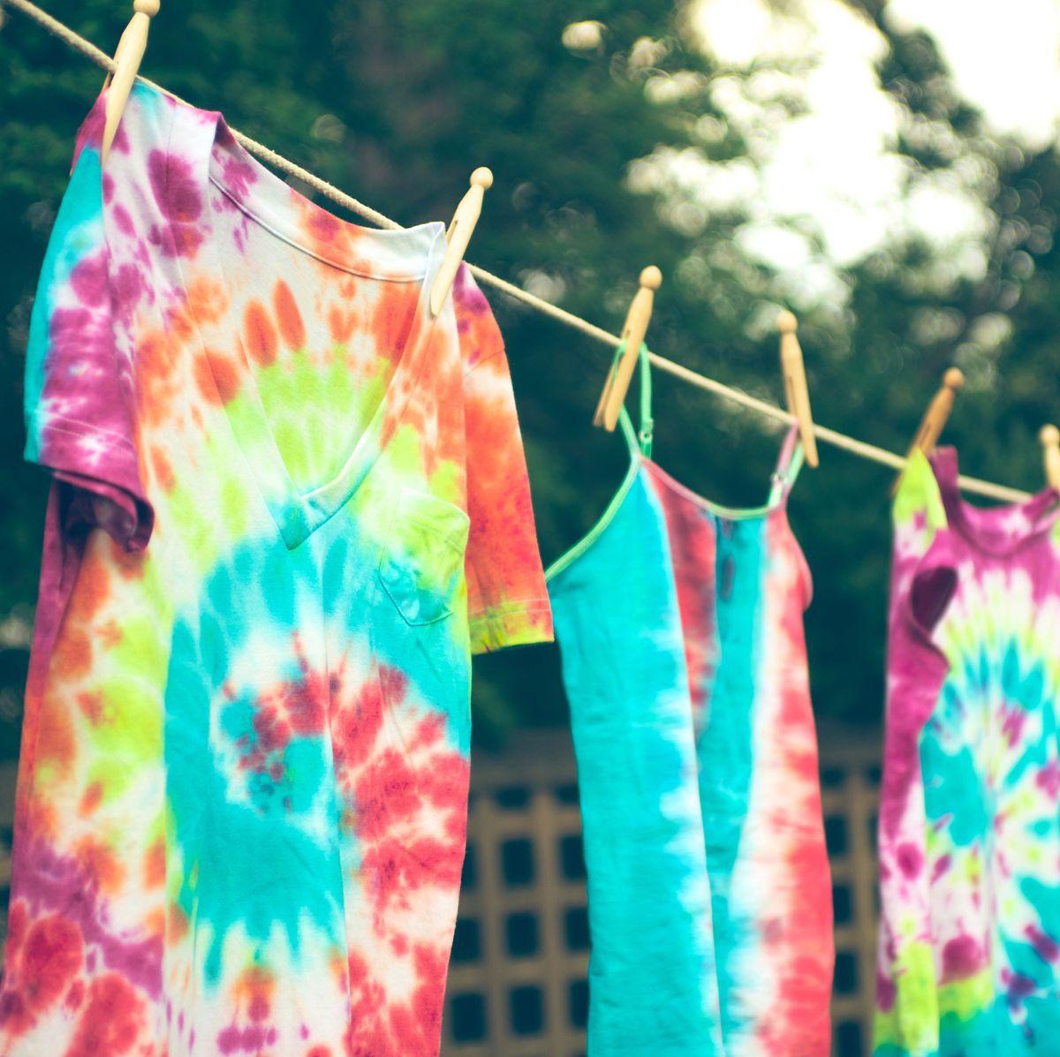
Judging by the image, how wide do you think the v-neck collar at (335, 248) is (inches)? about 5.7 in
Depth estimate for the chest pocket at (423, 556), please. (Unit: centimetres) about 111.4 cm
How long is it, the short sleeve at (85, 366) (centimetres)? about 21.4 cm
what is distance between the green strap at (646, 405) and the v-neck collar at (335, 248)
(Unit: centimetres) about 26.9 cm
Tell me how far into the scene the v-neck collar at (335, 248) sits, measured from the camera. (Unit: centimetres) about 112.4 cm
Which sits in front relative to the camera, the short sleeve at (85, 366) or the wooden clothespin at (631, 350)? the short sleeve
